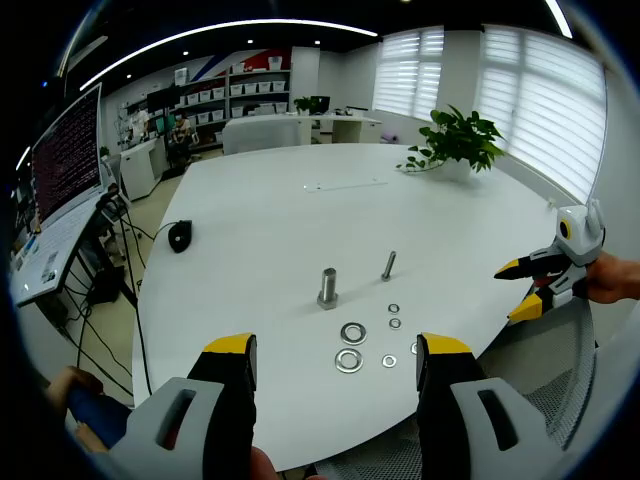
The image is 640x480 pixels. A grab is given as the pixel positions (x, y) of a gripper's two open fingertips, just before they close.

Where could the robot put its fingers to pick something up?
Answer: [[167, 244], [196, 225]]

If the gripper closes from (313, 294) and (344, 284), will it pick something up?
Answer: Yes

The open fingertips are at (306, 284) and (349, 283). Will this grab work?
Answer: Yes

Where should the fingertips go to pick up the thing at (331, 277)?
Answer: [[318, 291], [339, 287]]

